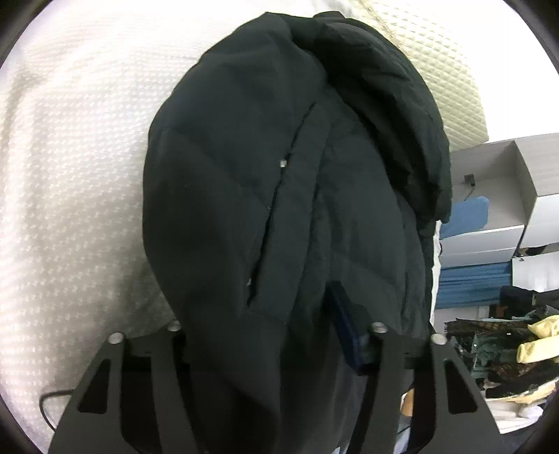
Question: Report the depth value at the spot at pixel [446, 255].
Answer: 140.2cm.

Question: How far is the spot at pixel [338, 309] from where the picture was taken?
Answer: 9.4cm.

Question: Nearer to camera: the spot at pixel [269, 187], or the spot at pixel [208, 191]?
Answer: The spot at pixel [208, 191].

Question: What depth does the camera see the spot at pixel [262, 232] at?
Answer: 9.7cm.

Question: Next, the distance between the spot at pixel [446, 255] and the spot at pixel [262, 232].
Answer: 196.2cm.

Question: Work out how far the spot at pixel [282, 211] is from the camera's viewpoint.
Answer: 10.5cm.

